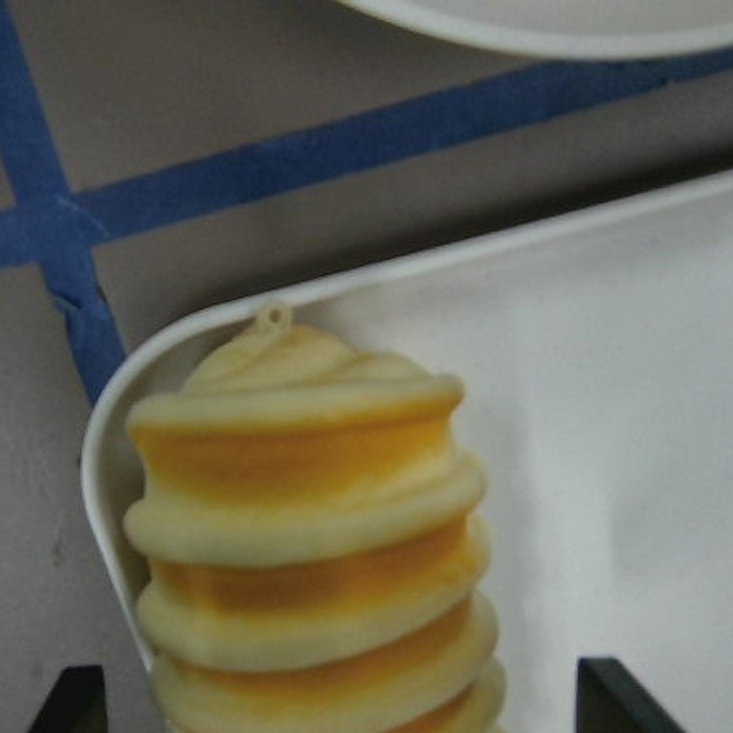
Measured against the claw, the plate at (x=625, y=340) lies right.
